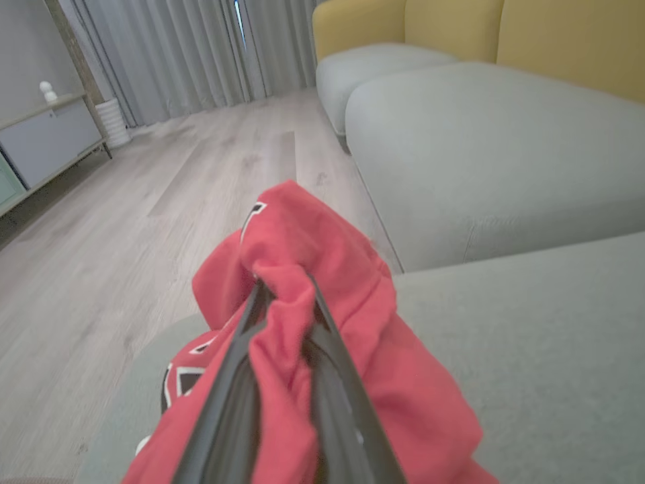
What's the z-distance of point <130, 279> from the camera? In cm, please.

roughly 107.8cm

Has point <343, 284> got more than 5.2cm of space between it and the camera?

yep

Compare the depth of point <186, 160> and point <533, 280>. Which is farther?

point <186, 160>

distance point <533, 280> and point <343, 284>
In cm, please.

roughly 30.8cm

For this image, determine the depth of point <427, 234>. In cm, please.

roughly 59.9cm

